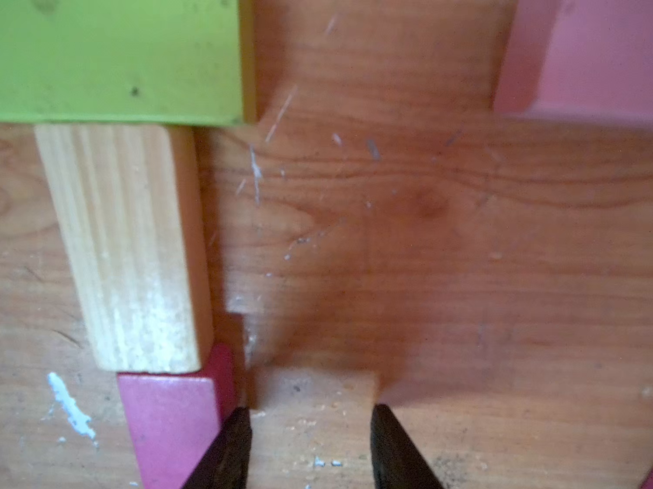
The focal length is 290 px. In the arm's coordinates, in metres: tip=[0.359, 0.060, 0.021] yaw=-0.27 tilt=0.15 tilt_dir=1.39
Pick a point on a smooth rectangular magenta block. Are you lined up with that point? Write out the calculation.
Smooth rectangular magenta block: at (169, 422)
Spot straight below the gripper: (315, 404)
Error right in the picture ≈ -0.044 m
Error up in the picture ≈ 0.004 m
Picture right, in the arm's axes = (cos(yaw), sin(yaw)) = (cos(-0.27), sin(-0.27)) = (0.964, -0.267)
Picture up, in the arm's axes = (-sin(yaw), cos(yaw)) = (0.267, 0.964)
Move = error right × picture right + error up × picture up = -0.044 × (0.964, -0.267) + 0.004 × (0.267, 0.964) = (-0.041, 0.016) m
New position = tip + move = (0.359, 0.060) + (-0.041, 0.016) = (0.318, 0.076) m
Length of the move = √((-0.041)² + 0.016²) = 0.044 m
Lined up (within 0.02 m)? 0.044 ≥ 0.02, so no
